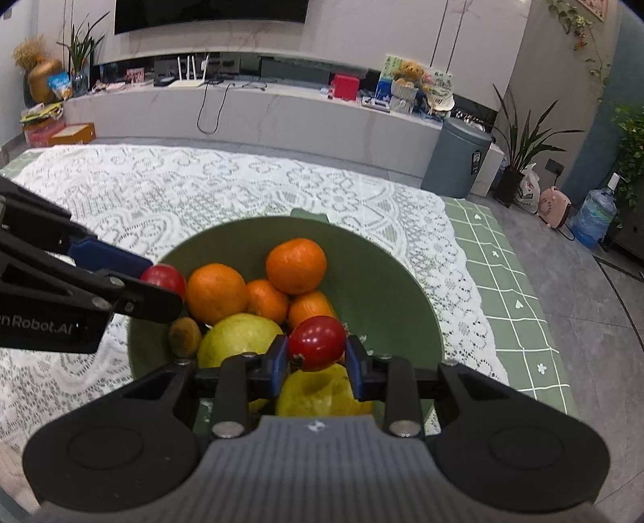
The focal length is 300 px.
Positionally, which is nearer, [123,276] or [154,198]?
[123,276]

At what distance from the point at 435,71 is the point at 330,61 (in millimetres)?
582

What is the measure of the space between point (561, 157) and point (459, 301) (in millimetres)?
2115

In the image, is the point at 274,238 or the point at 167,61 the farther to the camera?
the point at 167,61

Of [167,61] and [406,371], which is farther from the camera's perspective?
[167,61]

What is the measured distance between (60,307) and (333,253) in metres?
0.21

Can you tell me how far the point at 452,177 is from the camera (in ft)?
4.16

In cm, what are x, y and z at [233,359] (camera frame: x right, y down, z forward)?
(-2.8, 2.9, 9.5)

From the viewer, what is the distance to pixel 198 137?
1.47 m

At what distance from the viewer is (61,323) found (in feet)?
0.22

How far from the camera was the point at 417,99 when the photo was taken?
1398 mm

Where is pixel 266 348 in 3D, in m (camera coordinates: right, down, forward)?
(-0.032, 0.047, 0.181)

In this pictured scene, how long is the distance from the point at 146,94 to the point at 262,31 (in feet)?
2.41

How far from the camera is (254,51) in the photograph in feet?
4.40

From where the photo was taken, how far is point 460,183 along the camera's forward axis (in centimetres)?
127.1

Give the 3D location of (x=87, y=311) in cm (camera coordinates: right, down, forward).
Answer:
(-7.3, 1.3, 7.4)

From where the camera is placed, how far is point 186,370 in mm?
84

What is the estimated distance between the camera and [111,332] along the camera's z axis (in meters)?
0.23

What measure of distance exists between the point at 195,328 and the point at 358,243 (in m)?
0.14

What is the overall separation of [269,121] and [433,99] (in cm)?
89.2

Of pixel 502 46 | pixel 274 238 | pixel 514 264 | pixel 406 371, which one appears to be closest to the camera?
pixel 406 371

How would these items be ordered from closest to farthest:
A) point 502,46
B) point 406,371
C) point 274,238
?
1. point 406,371
2. point 274,238
3. point 502,46

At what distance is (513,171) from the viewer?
142.8 centimetres
